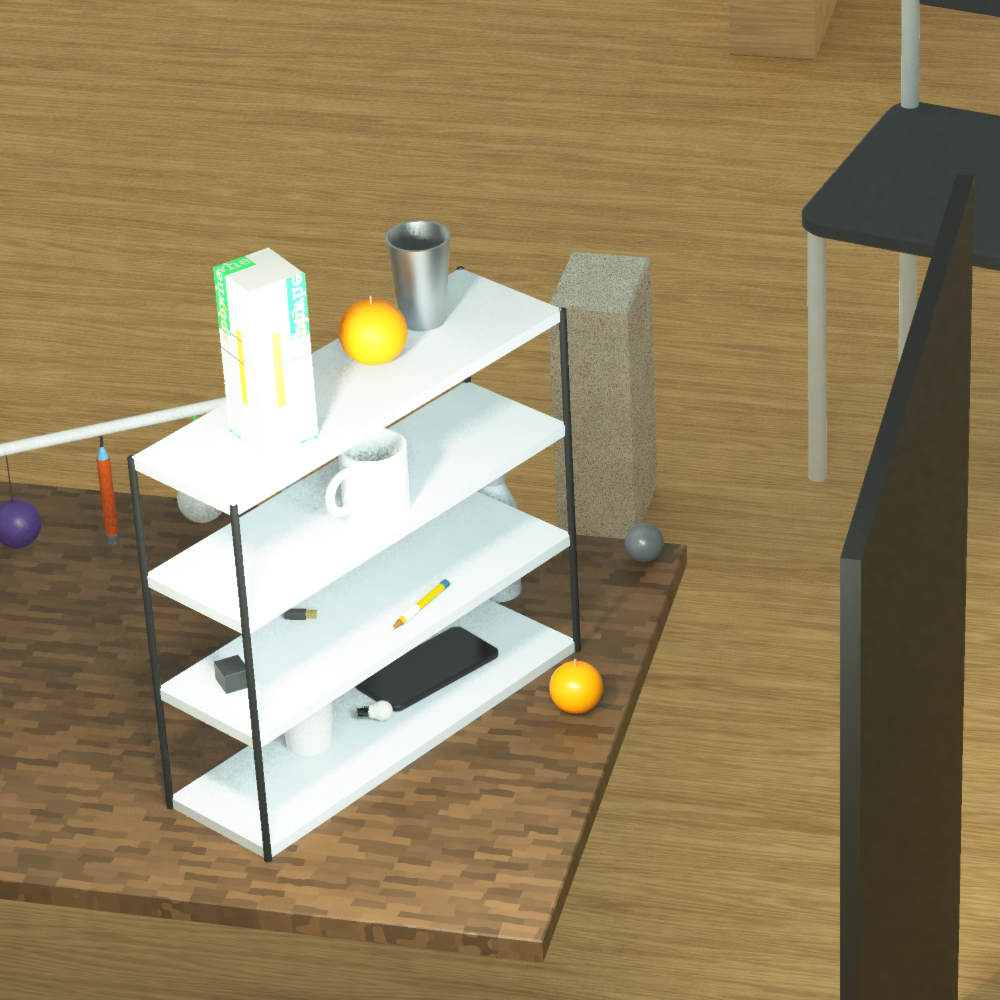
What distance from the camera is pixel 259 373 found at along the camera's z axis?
13.180 feet

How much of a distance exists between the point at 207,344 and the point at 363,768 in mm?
2289

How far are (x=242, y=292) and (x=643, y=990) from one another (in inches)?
57.63

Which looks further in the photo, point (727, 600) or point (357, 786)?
point (727, 600)

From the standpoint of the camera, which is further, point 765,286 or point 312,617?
point 765,286

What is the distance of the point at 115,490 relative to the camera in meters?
6.172

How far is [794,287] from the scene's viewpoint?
6.611 m

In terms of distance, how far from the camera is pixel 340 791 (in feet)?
14.144

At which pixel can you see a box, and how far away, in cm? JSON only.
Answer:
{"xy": [266, 352], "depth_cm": 401.1}

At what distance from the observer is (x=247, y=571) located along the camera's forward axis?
4.157 m

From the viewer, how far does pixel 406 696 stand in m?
4.442

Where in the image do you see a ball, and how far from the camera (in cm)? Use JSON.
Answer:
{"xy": [644, 542], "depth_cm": 465.8}

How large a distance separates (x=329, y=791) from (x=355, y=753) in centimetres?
7.3

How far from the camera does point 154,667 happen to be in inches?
166.12

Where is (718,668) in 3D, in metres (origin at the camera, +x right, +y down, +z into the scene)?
(0.313, 0.242, 5.690)

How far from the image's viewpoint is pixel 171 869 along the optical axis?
423.0cm

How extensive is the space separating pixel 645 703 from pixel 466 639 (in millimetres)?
1129

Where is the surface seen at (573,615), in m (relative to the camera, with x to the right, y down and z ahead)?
(0.084, 0.131, 4.511)

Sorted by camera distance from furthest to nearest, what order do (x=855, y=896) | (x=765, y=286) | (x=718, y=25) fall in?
1. (x=718, y=25)
2. (x=765, y=286)
3. (x=855, y=896)
